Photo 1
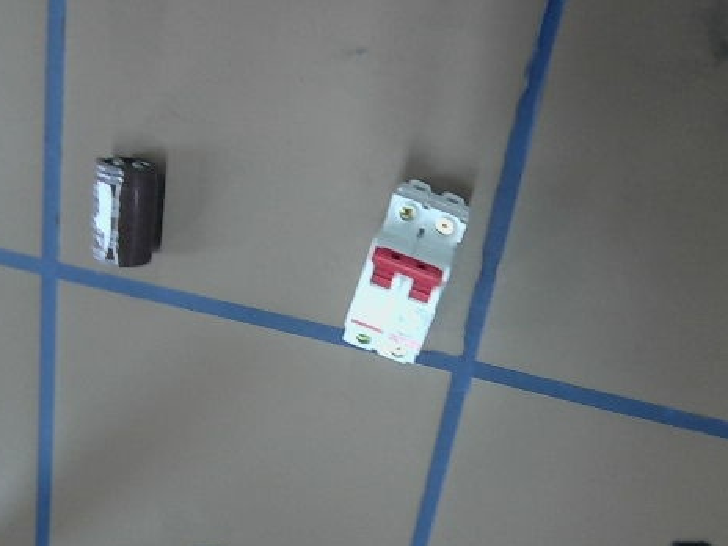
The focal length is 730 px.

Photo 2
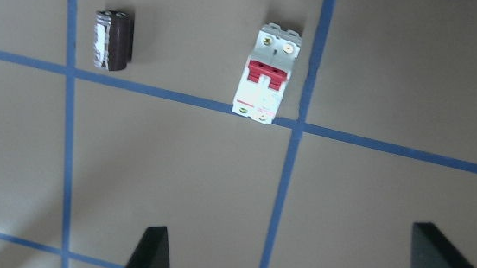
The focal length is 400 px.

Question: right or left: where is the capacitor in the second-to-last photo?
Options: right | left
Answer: left

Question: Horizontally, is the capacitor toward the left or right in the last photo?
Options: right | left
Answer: left

